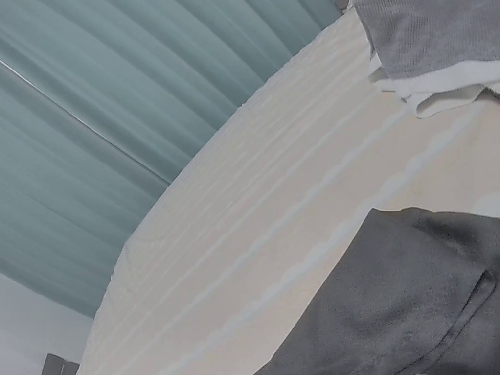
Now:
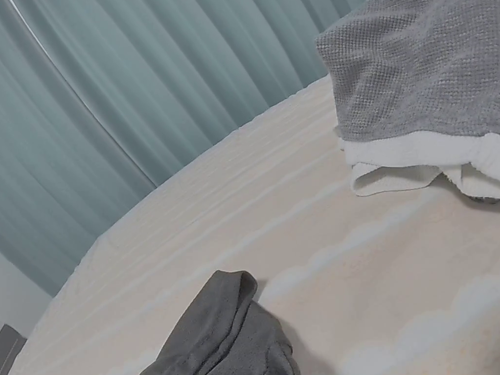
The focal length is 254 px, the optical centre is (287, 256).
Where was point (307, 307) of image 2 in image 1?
[423, 193]
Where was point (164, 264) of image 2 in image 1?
[241, 223]
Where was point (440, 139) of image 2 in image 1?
[480, 64]
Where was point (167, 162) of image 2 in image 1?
[174, 157]
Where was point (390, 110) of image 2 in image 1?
[432, 50]
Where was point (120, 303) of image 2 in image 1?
[202, 272]
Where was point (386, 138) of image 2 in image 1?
[435, 71]
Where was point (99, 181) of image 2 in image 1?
[111, 192]
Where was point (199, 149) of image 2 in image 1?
[203, 136]
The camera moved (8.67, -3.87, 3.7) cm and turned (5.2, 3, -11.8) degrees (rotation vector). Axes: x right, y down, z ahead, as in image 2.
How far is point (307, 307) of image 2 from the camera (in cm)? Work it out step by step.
Match in image 1: (423, 193)
Lens distortion: too large to triangulate
Estimated depth ≈ 14.3 cm
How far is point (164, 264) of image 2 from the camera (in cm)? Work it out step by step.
Match in image 1: (241, 223)
Lens distortion: too large to triangulate
Estimated depth ≈ 31.4 cm
